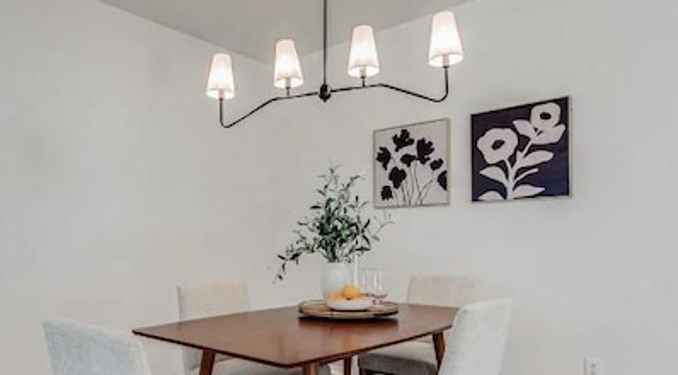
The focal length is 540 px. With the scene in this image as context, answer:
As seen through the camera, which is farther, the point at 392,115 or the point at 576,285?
the point at 392,115

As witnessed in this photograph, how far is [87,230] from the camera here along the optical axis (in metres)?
3.13

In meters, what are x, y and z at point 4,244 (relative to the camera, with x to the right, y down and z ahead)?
(-1.78, 0.30, 2.74)

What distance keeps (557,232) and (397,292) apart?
110cm

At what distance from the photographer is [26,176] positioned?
2.85m

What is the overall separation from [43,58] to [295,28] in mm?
1639

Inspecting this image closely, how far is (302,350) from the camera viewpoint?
1662 millimetres

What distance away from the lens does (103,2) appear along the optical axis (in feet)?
10.6

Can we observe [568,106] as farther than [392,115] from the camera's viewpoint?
No

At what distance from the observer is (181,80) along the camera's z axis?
3.74 meters

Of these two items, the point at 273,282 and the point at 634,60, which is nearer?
the point at 634,60

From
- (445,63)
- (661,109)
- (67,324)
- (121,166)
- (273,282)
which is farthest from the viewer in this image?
(273,282)

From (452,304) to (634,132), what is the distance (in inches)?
49.4

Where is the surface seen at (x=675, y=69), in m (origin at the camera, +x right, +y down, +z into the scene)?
(1.60, -0.57, 2.76)

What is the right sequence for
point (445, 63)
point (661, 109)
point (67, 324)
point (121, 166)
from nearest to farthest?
1. point (67, 324)
2. point (445, 63)
3. point (661, 109)
4. point (121, 166)

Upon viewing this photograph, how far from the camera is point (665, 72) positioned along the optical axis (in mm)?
2791

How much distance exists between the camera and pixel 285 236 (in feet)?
14.1

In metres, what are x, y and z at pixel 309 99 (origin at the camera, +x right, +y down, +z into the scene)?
(-0.24, -0.70, 4.27)

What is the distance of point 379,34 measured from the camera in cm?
383

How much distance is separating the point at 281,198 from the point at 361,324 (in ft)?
7.57

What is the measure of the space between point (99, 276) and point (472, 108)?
2485 mm

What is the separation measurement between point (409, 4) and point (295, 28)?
0.81m

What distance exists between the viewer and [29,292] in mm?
2837
